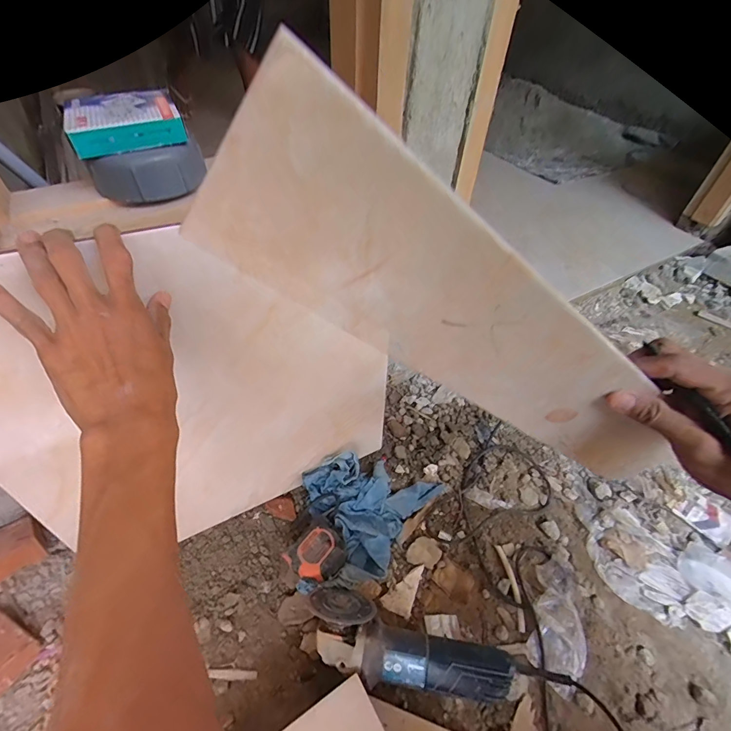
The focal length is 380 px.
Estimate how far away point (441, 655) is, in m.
0.478
